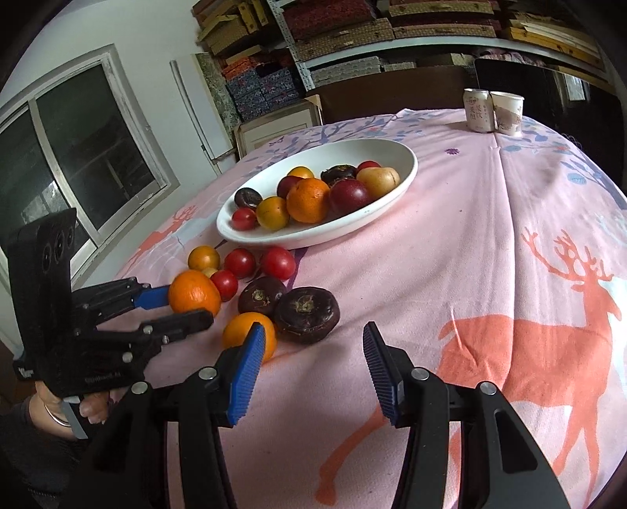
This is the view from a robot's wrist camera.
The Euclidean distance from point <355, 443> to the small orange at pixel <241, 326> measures 9.6 cm.
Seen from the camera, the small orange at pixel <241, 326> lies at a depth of 14.3 cm.
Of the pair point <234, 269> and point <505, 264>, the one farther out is point <234, 269>.
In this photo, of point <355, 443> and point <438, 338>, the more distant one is point <438, 338>.
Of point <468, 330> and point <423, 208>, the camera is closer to point <468, 330>.
